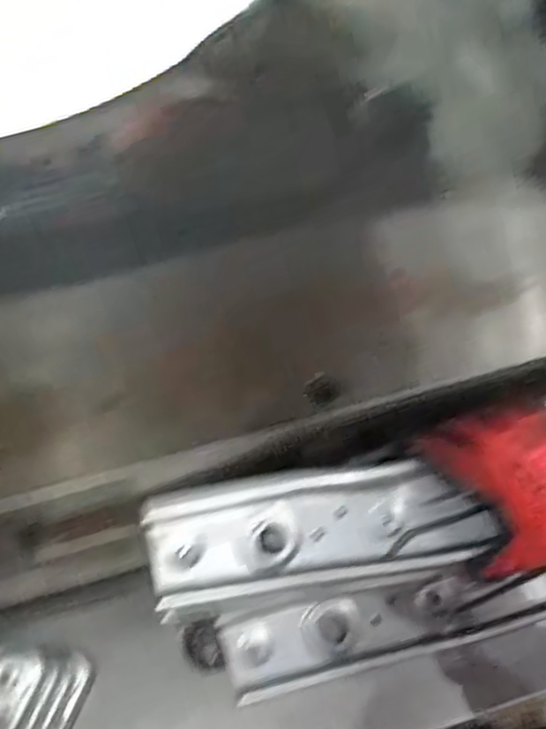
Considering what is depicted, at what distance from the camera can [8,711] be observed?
398 millimetres

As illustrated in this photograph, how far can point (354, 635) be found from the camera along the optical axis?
1.585ft

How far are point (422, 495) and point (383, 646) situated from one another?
0.408 feet

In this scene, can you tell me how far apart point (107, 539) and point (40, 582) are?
2.61 inches

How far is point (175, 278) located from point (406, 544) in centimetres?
24.7

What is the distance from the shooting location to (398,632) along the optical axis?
0.483 m

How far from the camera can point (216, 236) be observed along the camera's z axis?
50.0cm

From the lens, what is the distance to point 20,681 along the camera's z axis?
409 millimetres

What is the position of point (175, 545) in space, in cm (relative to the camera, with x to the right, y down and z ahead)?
(-6.7, 12.8, 45.0)

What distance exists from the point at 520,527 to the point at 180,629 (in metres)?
0.263

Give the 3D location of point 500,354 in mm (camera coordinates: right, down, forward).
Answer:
(188, 0, 576)

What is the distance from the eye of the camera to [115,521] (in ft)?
1.607

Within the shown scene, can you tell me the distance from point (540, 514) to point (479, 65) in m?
0.374

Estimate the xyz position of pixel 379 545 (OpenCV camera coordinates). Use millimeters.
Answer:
(74, 129, 454)

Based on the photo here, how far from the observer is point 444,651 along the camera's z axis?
483mm

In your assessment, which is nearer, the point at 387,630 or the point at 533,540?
the point at 533,540

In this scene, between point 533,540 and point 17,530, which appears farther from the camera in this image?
point 17,530

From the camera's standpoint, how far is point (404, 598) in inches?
19.34

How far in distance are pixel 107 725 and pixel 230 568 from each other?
0.153 metres

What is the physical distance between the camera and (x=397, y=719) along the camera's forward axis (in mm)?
462
